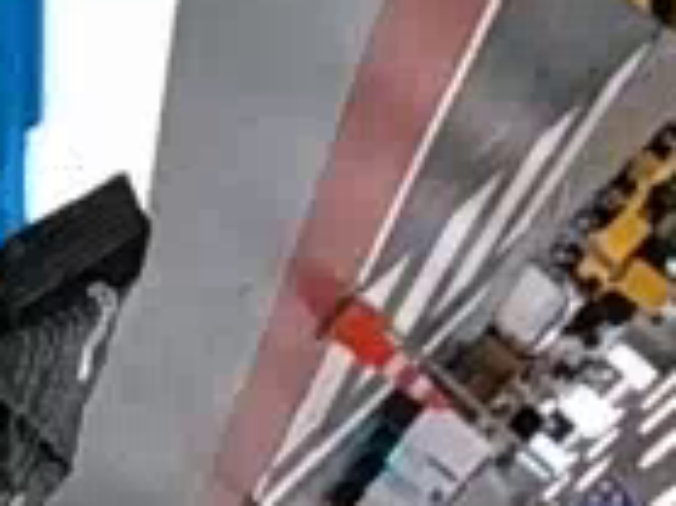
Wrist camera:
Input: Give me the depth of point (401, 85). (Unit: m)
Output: Roughly 3.78m from the viewpoint.
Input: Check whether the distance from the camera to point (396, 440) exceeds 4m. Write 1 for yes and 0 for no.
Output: 1
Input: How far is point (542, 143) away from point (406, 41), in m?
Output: approx 3.28m
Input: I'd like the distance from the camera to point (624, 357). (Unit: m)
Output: Approximately 10.09m.
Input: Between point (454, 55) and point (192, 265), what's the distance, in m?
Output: Around 1.34m.
